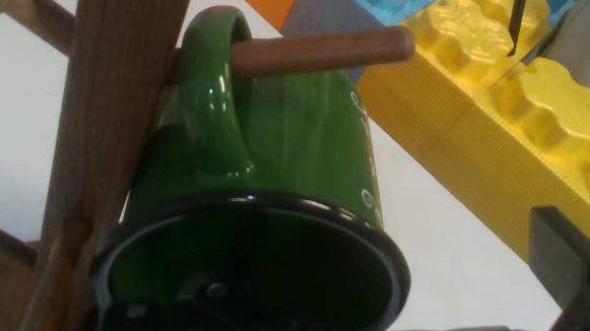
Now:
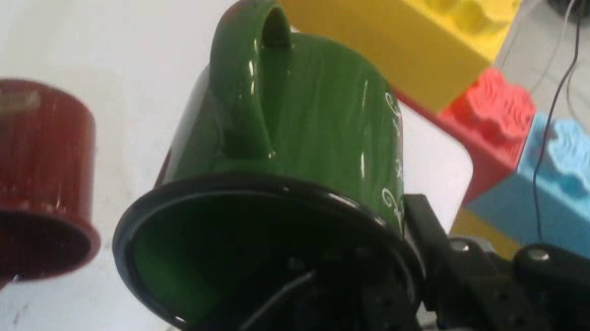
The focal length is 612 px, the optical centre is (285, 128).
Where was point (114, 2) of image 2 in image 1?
hidden
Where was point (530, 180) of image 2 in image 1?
out of view
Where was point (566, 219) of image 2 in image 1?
out of view
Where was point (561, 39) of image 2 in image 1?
out of view
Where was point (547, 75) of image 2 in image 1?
out of view
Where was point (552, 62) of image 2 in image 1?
out of view
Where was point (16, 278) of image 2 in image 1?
out of view
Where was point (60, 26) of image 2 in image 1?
hidden
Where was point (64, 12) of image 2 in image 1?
hidden
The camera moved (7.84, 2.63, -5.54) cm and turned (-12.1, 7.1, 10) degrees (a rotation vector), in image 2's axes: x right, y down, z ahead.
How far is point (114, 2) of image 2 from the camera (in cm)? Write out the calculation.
In image 1: hidden, so can't triangulate
Depth: about 55.0 cm
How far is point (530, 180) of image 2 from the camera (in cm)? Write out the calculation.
In image 1: out of view, so can't triangulate
Depth: about 114.8 cm
